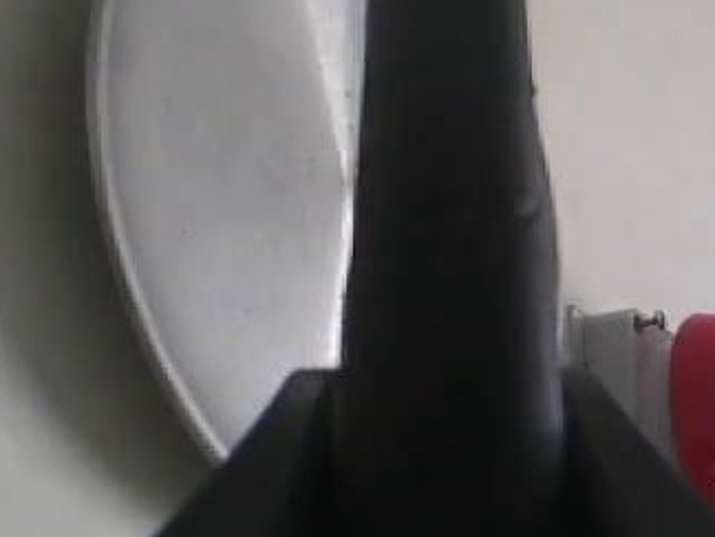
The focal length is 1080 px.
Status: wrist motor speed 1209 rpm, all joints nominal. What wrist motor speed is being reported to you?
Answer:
1209 rpm
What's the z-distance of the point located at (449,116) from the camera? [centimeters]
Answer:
10.2 cm
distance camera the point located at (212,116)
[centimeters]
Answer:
27.4 cm
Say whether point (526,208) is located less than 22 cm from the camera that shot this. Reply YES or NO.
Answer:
YES
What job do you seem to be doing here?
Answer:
I can't tell for sure, because a dark shape close to the camera blocks much of the view.
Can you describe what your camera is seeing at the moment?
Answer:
A large dark shape, blurry and close to the camera, runs down the middle of the view and hides much of the scene. To its left is a smooth grey surface with a curved, lighter rim, and to its right is a pale surface. At the right edge there is a grey block-like part with a small screw or pin, next to something rounded and red.
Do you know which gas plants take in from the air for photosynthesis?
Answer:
Carbon dioxide
